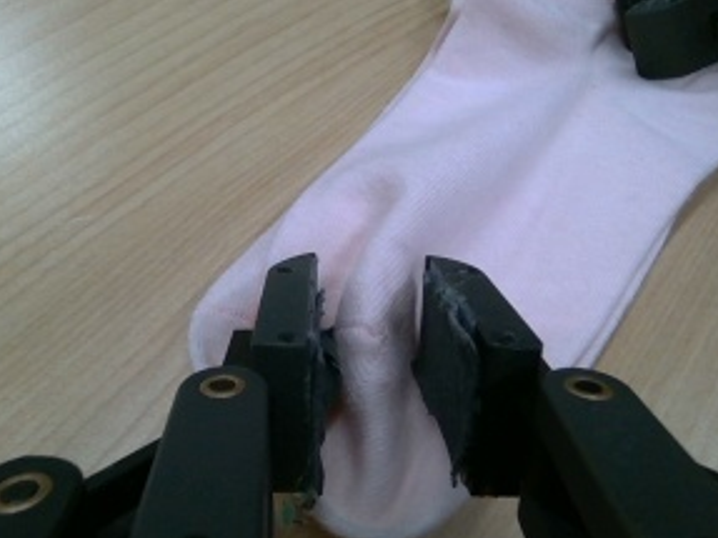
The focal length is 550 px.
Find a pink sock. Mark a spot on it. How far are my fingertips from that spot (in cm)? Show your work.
Where the fingertips would meet: at (364, 331), depth ≈ 11.4 cm
Pink sock: at (526, 168), depth ≈ 13.1 cm
Ahead = object depth - fingertip depth = 13.1 - 11.4 = 1.7 cm
Right of the fingertips ≈ 4.1 cm
Down from the fingertips ≈ -3.8 cm
Total distance = √(ahead² + right² + down²) = √(1.7² + 4.1² + (-3.8)²) = 5.8 cm
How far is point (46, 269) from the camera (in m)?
0.117
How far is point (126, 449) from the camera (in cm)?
10.0
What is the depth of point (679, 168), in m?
0.145
